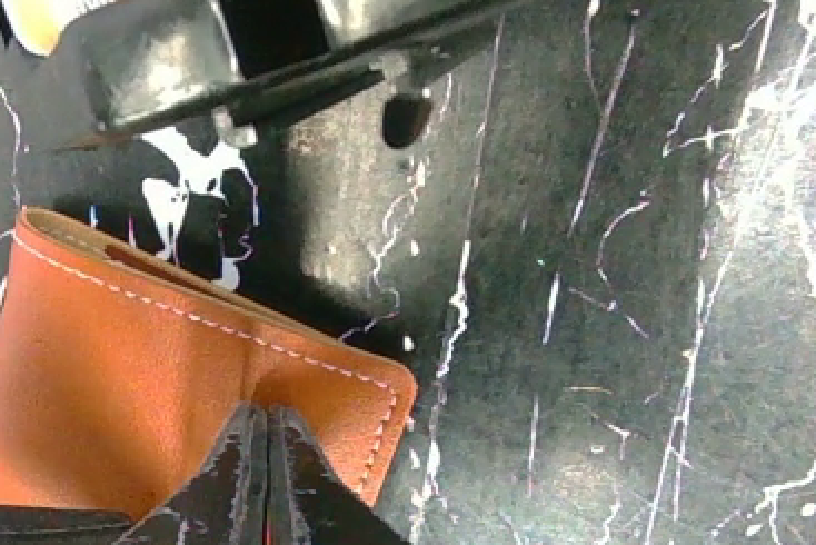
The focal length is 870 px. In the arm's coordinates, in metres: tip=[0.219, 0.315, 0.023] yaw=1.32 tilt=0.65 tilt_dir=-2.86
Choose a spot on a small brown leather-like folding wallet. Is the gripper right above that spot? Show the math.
Small brown leather-like folding wallet: pixel (125, 357)
Spot straight below the gripper: (299, 401)
Offset right in the picture ~ -0.026 m
Offset up in the picture ~ 0.011 m
Picture right, in the arm's axes = (cos(yaw), sin(yaw)) = (cos(1.32), sin(1.32)) = (0.248, 0.969)
Picture up, in the arm's axes = (-sin(yaw), cos(yaw)) = (-0.969, 0.248)
Move = offset right * picture right + offset up * picture up = -0.026 * (0.248, 0.969) + 0.011 * (-0.969, 0.248) = (-0.017, -0.022) m
Goal = tip + move = (0.219, 0.315) + (-0.017, -0.022) = (0.202, 0.293) m
Length of the move = sqrt((-0.017)**2 + (-0.022)**2) = 0.028 m
Lined up (within 0.02 m)? 0.028 >= 0.02, so no
